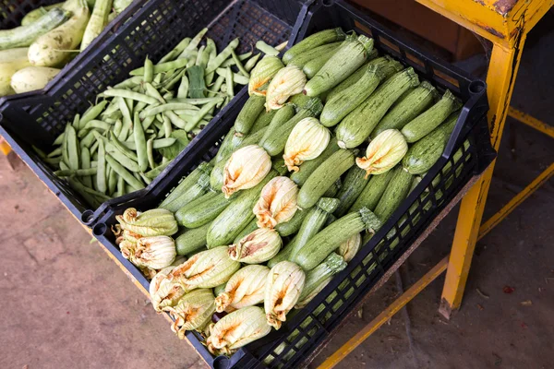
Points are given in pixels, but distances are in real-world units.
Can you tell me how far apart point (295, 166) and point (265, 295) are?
500 millimetres

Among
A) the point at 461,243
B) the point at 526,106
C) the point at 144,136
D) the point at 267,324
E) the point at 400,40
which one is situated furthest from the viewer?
the point at 526,106

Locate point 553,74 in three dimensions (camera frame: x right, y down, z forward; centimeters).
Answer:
(211, -84, 407)

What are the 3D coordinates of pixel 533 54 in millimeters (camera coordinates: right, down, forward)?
(2021, -1023, 4219)

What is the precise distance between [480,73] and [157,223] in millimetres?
3092

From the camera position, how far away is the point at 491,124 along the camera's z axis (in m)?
2.00

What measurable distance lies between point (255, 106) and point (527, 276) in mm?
2106

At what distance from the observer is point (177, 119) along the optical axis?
3.07 metres

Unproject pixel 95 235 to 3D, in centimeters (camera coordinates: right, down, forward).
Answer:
(-73, 21, 216)

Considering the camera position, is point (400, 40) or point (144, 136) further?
point (144, 136)

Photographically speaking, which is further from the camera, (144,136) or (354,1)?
(354,1)

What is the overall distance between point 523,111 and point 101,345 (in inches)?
134

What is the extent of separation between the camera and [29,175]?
449 cm

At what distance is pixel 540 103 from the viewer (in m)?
3.95

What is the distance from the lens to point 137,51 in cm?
330

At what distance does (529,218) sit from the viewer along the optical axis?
138 inches

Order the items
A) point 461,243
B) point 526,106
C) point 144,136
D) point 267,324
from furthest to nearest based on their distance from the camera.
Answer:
point 526,106
point 144,136
point 461,243
point 267,324

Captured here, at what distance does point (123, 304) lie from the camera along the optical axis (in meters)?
3.71

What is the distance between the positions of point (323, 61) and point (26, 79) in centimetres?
206

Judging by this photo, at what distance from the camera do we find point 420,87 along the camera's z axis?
2053mm

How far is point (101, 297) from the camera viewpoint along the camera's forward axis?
375 cm

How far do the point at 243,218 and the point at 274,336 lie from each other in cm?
46

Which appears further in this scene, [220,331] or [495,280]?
[495,280]
